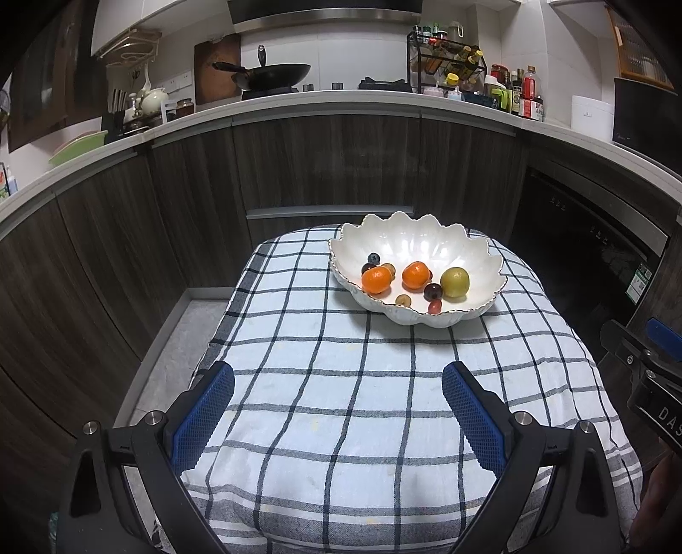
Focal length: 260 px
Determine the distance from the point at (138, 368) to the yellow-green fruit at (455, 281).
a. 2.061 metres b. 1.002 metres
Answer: b
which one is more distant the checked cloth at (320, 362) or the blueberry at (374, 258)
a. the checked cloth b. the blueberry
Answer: b
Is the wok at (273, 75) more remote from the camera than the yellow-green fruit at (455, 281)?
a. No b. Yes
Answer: b
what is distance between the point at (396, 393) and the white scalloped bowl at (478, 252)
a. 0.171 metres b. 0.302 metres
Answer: b
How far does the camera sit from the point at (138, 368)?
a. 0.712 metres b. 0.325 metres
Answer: a
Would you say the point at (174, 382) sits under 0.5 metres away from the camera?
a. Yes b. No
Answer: b
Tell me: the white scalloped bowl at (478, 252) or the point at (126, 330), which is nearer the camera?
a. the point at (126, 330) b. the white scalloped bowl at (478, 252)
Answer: b
